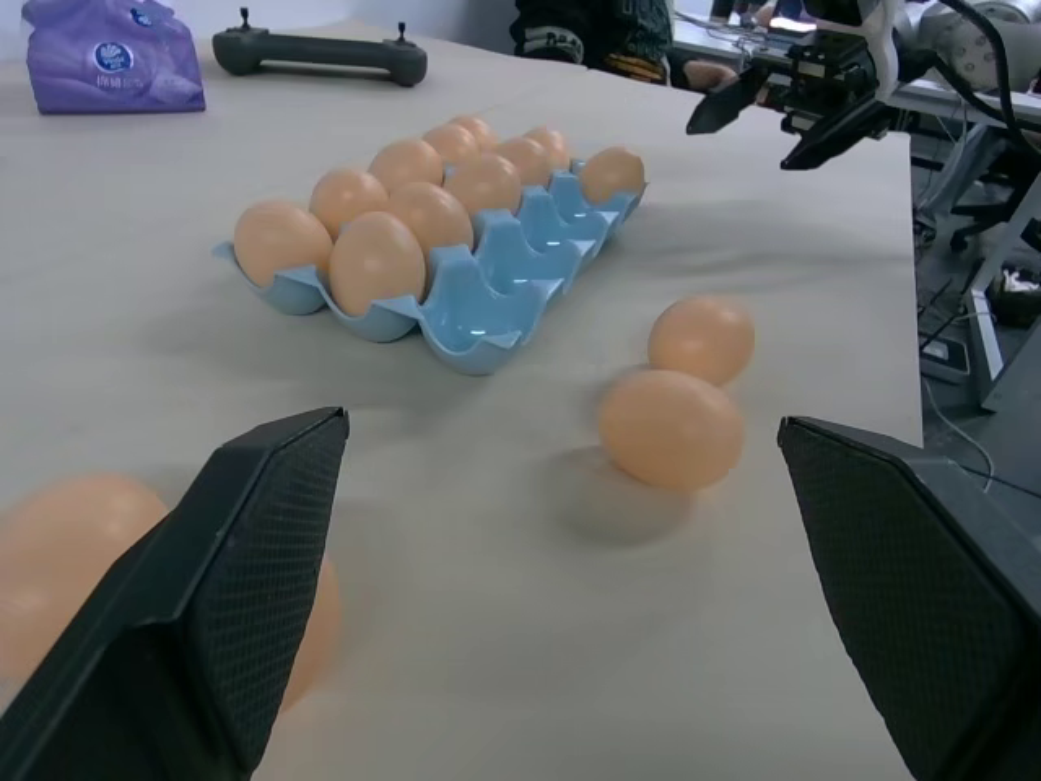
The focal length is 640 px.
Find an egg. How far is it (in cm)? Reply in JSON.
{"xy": [280, 236], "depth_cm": 25.8}
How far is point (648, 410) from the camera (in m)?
0.20
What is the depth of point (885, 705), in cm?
7.4
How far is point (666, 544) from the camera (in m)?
0.20
